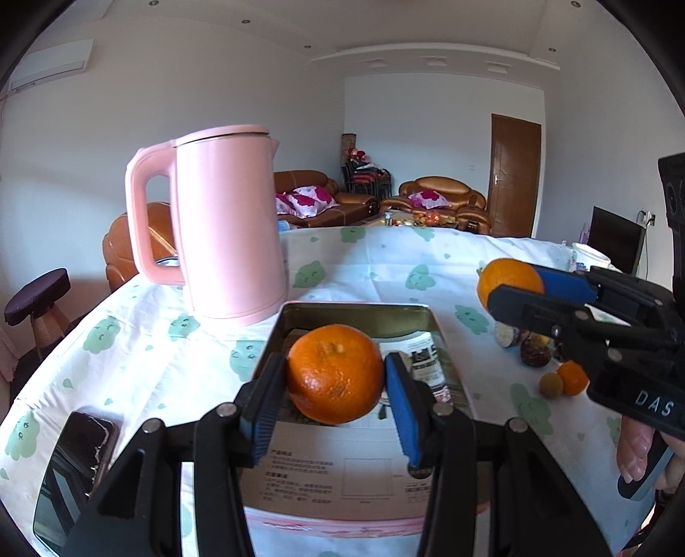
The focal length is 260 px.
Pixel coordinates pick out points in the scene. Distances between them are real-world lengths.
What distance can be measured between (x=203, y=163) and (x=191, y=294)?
0.515 feet

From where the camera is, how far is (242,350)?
0.851 ft

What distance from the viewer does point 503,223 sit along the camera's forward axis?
3.557 metres

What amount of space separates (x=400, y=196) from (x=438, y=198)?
2.181 ft

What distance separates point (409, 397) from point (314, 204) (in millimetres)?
2863

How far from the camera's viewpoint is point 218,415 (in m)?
0.071

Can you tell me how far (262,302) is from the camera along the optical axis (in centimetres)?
30.8

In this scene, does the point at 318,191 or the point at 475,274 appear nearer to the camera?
the point at 475,274

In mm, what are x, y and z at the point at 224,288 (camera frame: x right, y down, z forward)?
(-126, -5, 281)

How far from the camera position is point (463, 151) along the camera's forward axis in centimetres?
337.9

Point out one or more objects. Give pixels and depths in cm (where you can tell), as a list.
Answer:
- open tin box (355, 306): 25.8 cm
- phone (73, 463)
- tall pink kettle (227, 232): 25.7 cm

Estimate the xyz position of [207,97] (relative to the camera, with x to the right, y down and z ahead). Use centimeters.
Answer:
(-130.4, -199.7, 187.6)

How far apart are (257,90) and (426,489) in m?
3.549

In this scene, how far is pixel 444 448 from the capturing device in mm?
59

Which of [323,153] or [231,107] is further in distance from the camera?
[323,153]

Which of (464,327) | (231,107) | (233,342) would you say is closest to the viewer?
(233,342)

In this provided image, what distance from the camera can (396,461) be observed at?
151 millimetres

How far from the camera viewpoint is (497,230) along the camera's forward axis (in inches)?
143.86
